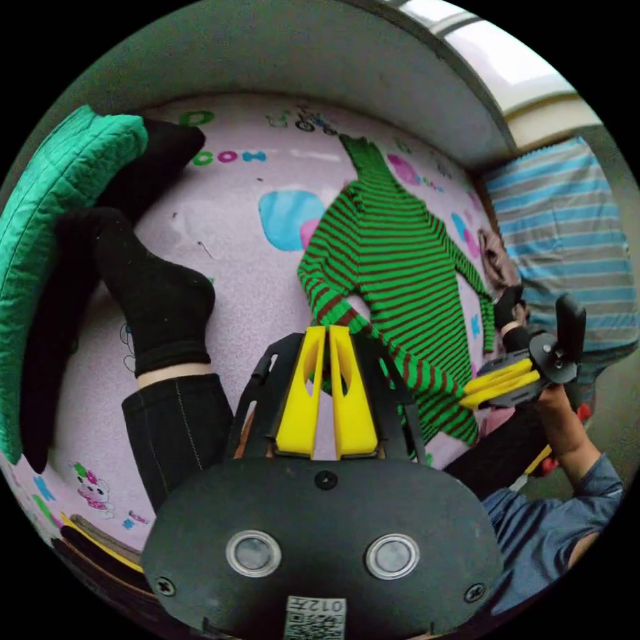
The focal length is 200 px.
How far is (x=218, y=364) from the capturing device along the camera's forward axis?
0.24m

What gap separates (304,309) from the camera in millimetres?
304

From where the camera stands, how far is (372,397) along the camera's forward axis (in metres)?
0.08

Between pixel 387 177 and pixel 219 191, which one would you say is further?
pixel 387 177

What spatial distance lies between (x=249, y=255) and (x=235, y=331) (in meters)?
0.12

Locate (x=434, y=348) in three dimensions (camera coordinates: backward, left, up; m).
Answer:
(-0.412, -0.267, -0.065)

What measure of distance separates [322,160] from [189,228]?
315 millimetres

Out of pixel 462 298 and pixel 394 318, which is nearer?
pixel 394 318

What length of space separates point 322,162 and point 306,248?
0.23 meters

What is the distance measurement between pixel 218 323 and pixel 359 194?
1.191 feet

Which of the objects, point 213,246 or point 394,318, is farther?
point 394,318

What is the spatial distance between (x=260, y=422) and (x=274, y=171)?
40.6cm

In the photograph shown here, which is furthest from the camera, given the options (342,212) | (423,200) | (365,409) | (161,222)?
(423,200)

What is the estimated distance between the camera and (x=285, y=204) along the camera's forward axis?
0.31m

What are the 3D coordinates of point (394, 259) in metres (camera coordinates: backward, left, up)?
(-0.388, -0.156, 0.128)

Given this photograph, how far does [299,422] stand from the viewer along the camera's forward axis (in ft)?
0.22

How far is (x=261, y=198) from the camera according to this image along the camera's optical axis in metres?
0.29

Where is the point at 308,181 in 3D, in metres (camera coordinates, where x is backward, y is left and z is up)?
(-0.334, 0.022, 0.273)

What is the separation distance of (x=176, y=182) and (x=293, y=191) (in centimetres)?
21.3

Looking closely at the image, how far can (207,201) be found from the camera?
0.26 meters

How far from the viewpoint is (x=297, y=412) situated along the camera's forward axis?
0.07 m

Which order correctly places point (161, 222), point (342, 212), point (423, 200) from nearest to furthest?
1. point (161, 222)
2. point (342, 212)
3. point (423, 200)

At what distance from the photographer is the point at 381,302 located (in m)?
0.35
